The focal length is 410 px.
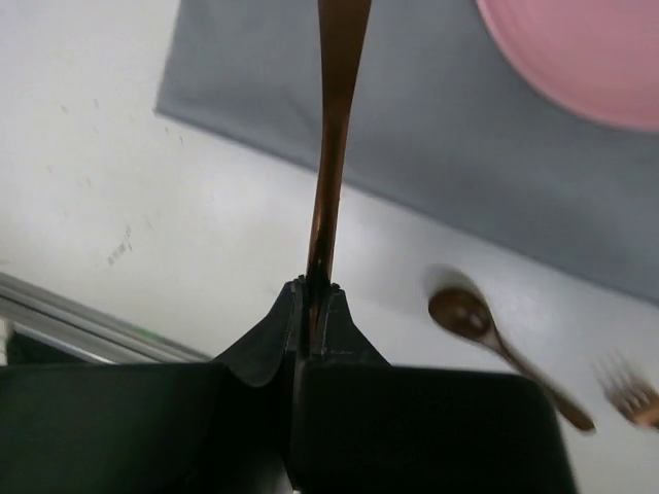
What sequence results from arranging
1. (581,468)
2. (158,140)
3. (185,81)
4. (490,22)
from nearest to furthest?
1. (490,22)
2. (185,81)
3. (158,140)
4. (581,468)

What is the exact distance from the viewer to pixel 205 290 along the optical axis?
0.311 m

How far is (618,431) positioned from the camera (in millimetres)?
288

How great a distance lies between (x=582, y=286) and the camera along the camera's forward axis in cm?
25.2

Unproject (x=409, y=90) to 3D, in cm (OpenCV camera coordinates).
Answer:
(4.3, -8.7, 21.9)

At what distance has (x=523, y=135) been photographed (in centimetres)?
21.6

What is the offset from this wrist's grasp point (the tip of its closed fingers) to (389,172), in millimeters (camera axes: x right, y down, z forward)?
(41, -62, 84)

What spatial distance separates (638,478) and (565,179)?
246 mm

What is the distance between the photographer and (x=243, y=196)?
0.273 meters

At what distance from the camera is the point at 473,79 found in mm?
212

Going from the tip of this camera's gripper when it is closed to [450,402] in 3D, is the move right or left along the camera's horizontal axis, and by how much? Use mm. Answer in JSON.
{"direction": "right", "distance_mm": 16}

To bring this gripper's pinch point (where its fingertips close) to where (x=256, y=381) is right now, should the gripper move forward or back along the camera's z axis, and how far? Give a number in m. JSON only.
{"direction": "back", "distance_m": 0.084}

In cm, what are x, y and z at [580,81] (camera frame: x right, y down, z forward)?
(12.3, -8.3, 19.6)

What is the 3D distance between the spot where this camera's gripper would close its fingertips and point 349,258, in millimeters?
129

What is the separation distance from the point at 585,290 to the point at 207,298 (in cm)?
26.3

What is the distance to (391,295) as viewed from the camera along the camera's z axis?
28.1cm

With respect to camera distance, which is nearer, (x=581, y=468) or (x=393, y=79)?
(x=393, y=79)

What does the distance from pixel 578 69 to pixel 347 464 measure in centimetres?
23.1

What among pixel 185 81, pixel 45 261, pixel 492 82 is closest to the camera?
pixel 492 82

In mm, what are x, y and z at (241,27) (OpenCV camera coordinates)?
(-48, -122, 219)

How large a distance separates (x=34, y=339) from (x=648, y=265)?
469mm

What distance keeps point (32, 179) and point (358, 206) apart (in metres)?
0.248

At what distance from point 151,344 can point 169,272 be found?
0.253ft

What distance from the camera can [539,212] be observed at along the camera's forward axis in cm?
22.7

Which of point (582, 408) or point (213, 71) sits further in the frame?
point (582, 408)

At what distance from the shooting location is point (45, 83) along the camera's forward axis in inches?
10.58

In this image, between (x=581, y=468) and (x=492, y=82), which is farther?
(x=581, y=468)
